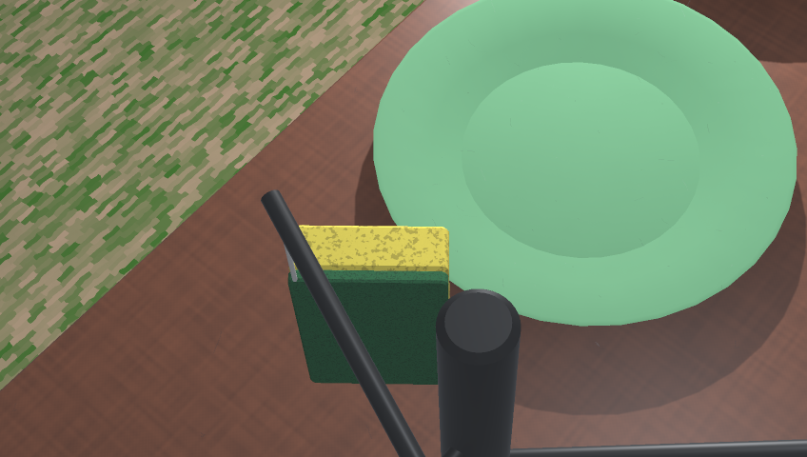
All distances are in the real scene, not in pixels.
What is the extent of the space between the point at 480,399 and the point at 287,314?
0.458 metres

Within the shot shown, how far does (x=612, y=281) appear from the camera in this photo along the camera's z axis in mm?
721

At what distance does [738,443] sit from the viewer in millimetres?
328

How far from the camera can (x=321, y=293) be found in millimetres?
471

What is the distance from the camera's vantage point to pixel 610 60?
0.813 meters

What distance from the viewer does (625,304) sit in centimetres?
70.5

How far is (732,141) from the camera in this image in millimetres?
770

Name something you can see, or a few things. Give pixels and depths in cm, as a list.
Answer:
- sponge (377, 299): 55.0 cm

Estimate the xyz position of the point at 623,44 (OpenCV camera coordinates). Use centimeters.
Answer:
(14.5, -12.1, 81.5)

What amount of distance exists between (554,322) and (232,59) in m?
1.270

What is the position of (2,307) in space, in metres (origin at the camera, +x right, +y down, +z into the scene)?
(-0.541, 0.107, 1.670)

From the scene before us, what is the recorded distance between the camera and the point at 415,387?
70.3 cm

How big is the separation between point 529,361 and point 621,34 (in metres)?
0.241

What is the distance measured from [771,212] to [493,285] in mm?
171

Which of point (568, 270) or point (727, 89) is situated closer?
point (568, 270)

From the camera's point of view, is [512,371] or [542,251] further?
[542,251]

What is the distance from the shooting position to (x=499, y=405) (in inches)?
11.31

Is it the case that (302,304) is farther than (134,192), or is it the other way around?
(134,192)
